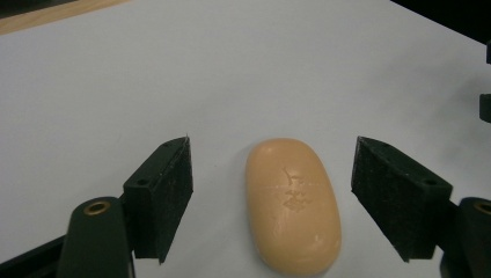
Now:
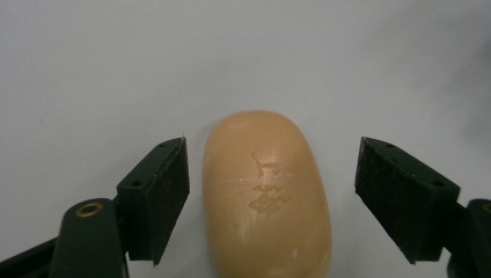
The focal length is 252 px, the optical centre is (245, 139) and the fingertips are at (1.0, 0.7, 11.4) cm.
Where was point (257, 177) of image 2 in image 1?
[288, 185]
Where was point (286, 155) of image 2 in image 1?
[307, 170]
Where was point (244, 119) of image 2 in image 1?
[276, 144]
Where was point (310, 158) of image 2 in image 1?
[324, 173]
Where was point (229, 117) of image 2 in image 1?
[263, 142]
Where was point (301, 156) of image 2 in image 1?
[318, 172]
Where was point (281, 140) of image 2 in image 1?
[303, 159]
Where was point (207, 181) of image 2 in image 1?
[251, 187]
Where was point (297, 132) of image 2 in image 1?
[314, 154]
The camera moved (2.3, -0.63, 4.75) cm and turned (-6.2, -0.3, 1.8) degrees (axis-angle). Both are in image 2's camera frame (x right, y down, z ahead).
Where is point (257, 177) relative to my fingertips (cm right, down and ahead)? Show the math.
Match in image 1: (288, 185)
Lens distortion: small
With the camera's turn undone = (288, 185) rotated by (6.2, 0.3, -1.8) degrees = (290, 156)
Disparity in x = 290 − 257 = 33 px
Pixels from centre = 290 − 245 = 45 px
Depth = (focal length × move right − pixels from centre × move ahead) / disparity = (252 × 2.3 − 45 × 4.75) / 33 = (579.6 − 213.75) / 33 = 365.85 / 33 = 11.1 cm
Right of the camera = (x − centre x) × depth / focal length = (257 − 245) × 11.1 / 252 = 0.5 cm
Down from the camera = (y − centre y) × depth / focal length = (177 − 139) × 11.1 / 252 = 1.7 cm
From the fingertips = (right, down, depth) − fingertips = (0.5, 1.7, 11.1) − (1.0, 0.7, 11.4) = (-0.5, 1.0, -0.3) cm
Would closing now pinch that exact spot? yes
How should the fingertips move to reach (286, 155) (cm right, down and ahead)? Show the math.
Match in image 1: (307, 170)
Lens distortion: small
With the camera's turn undone = (307, 170) rotated by (6.2, 0.3, -1.8) degrees = (308, 141)
Disparity in x = 308 − 286 = 22 px
Pixels from centre = 308 − 245 = 63 px
Depth = (focal length × move right − pixels from centre × move ahead) / disparity = (252 × 2.3 − 63 × 4.75) / 22 = (579.6 − 299.25) / 22 = 280.35 / 22 = 12.7 cm
Right of the camera = (x − centre x) × depth / focal length = (286 − 245) × 12.7 / 252 = 2.1 cm
Down from the camera = (y − centre y) × depth / focal length = (155 − 139) × 12.7 / 252 = 0.8 cm
From the fingertips = (right, down, depth) − fingertips = (2.1, 0.8, 12.7) − (1.0, 0.7, 11.4) = (1.1, 0.1, 1.3) cm
Would closing now pinch that exact spot? maybe
